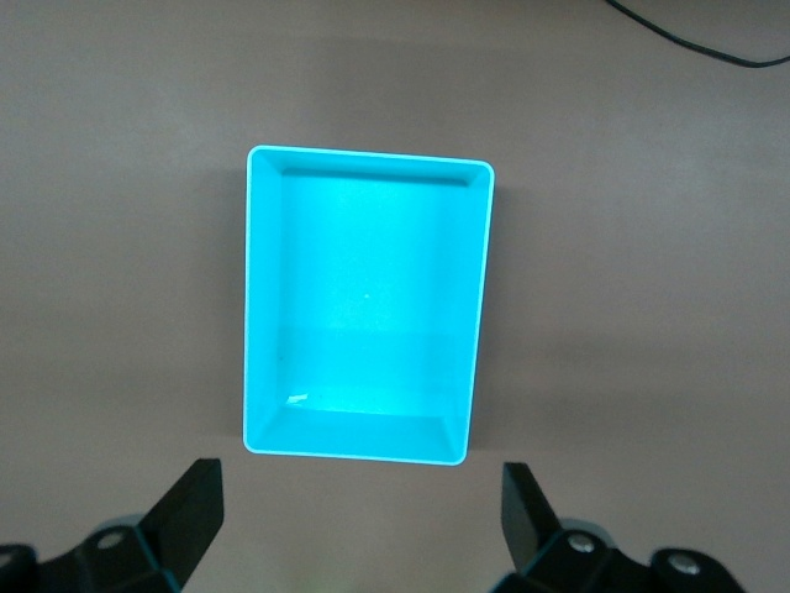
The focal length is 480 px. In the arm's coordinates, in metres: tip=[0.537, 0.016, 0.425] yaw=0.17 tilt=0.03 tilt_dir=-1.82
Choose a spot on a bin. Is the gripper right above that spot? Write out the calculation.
Bin: at (364, 310)
Going straight down, the gripper lands at: (390, 298)
Gap right in the picture ≈ -0.031 m
Gap up in the picture ≈ -0.015 m
Picture right, in the arm's axes = (cos(yaw), sin(yaw)) = (cos(0.17), sin(0.17)) = (0.986, 0.169)
Picture up, in the arm's axes = (-sin(yaw), cos(yaw)) = (-0.169, 0.986)
Move = gap right × picture right + gap up × picture up = -0.031 × (0.986, 0.169) + (-0.015) × (-0.169, 0.986) = (-0.028, -0.020) m
Goal = tip + move = (0.537, 0.016) + (-0.028, -0.020) = (0.509, -0.004) m
Length of the move = √((-0.028)² + (-0.020)²) = 0.034 m
Lined up (within 0.02 m)? 0.034 ≥ 0.02, so no
